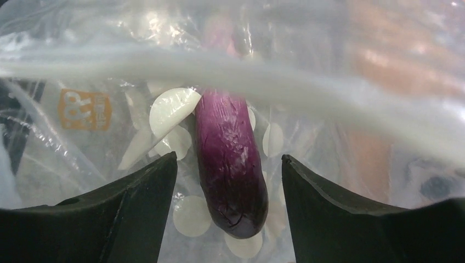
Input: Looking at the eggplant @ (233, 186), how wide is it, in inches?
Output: 1.5 inches or so.
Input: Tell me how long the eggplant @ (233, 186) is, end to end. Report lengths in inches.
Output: Looks like 3.7 inches.
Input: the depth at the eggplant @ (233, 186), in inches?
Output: Roughly 5.4 inches from the viewpoint.
